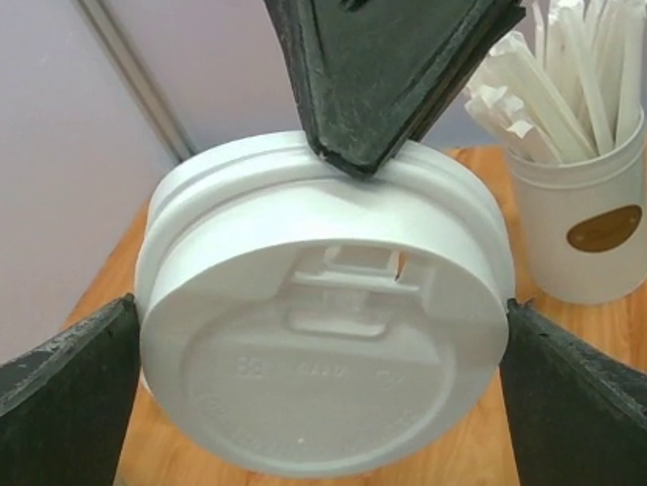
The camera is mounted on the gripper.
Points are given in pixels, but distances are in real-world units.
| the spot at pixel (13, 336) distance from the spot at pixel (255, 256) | 0.735 m. |
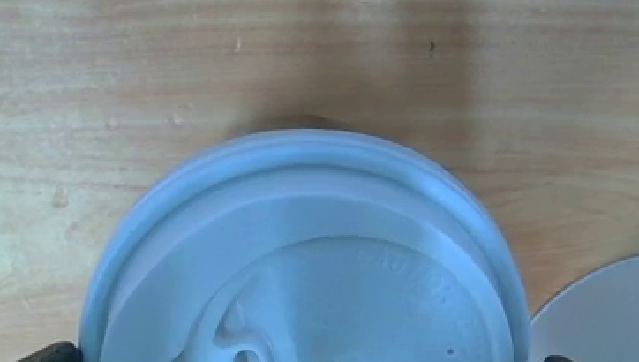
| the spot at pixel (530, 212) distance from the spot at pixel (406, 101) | 0.054 m. |
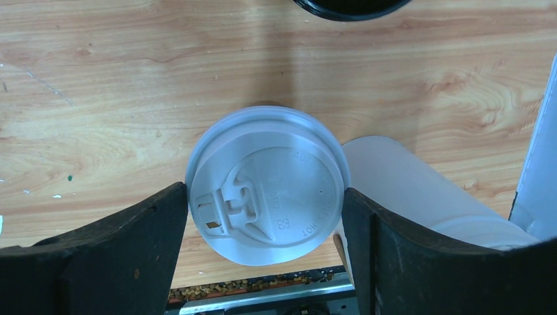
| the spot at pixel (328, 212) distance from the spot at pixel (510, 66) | 0.251 m. |
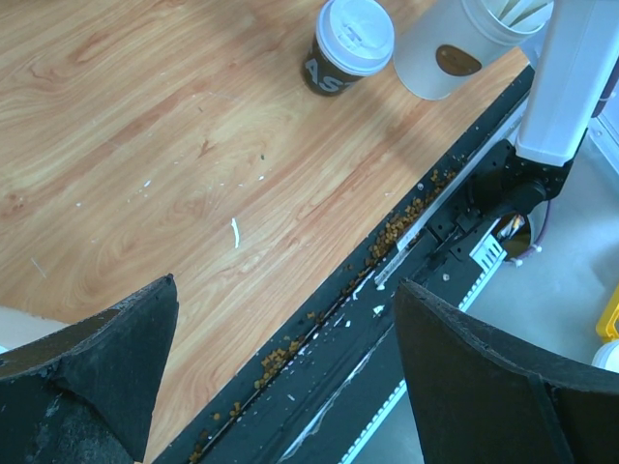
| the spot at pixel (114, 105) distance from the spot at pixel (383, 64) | 0.292 m. |
